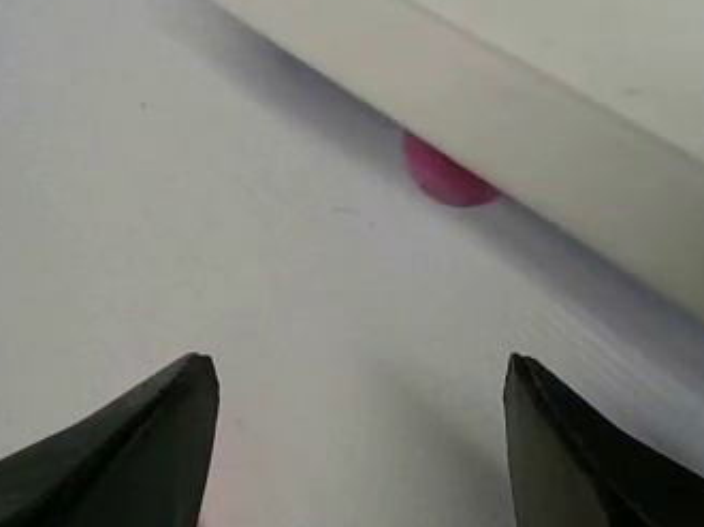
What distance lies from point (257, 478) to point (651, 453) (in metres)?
0.207

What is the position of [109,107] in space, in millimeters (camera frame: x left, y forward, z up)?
(94, 331, 60)

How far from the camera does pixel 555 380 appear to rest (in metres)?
0.129

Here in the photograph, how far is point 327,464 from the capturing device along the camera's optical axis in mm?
270

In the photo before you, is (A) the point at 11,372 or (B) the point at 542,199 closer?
(B) the point at 542,199

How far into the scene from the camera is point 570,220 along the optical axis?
6.8 centimetres

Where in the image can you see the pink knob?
(451,171)

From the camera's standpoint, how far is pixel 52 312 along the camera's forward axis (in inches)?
13.56

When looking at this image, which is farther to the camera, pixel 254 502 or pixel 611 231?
pixel 254 502

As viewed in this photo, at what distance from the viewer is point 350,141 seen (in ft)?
0.889

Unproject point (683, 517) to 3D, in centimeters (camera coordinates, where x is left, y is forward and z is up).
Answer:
(-3.2, 7.8, -2.4)

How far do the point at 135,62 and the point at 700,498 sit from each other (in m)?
0.286

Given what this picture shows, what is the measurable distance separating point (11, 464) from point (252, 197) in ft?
0.654

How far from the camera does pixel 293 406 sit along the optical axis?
10.97 inches

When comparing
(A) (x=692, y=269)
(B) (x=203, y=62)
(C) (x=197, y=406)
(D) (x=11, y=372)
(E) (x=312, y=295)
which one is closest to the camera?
(A) (x=692, y=269)

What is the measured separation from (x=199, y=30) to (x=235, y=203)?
6.6cm

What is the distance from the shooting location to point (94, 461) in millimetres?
96

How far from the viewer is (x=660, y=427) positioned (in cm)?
21.5
